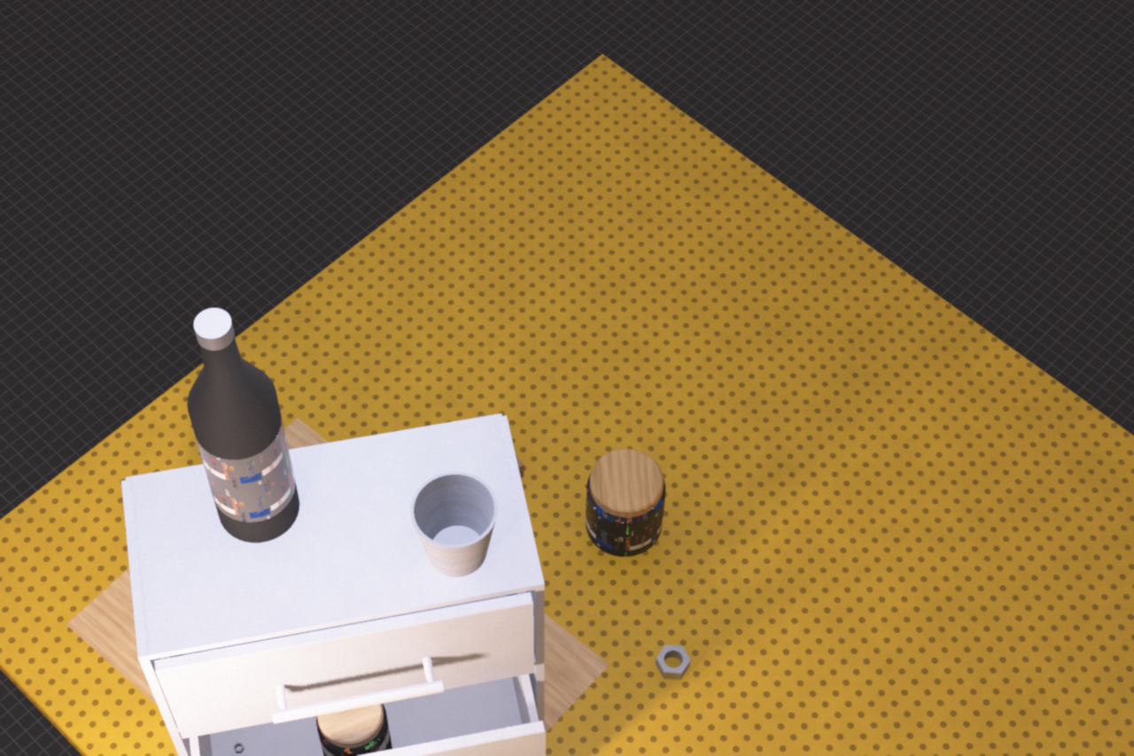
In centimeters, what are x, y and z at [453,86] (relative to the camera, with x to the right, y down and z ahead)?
(-21.5, -55.1, 363.1)

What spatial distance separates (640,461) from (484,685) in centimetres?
29.5

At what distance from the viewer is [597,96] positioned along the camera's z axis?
252.5 centimetres

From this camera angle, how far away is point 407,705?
80.29 inches

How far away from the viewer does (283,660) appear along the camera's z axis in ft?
5.735

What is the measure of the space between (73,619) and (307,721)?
293 mm

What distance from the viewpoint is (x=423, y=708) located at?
203.7cm

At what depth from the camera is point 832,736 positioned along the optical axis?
6.686 ft

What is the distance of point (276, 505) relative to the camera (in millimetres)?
1735

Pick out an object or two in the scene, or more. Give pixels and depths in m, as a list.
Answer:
- bottle (241,436): 1.620 m
- cup (454,521): 1.777 m

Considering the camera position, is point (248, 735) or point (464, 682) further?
point (248, 735)

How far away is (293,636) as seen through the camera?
5.689ft

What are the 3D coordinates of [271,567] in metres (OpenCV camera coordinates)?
(-0.270, 0.174, 1.760)

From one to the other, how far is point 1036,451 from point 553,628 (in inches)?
23.86

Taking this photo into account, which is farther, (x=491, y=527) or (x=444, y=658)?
(x=444, y=658)

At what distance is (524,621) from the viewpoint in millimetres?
1784

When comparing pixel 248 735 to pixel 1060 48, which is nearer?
pixel 248 735

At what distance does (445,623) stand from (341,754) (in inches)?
9.74
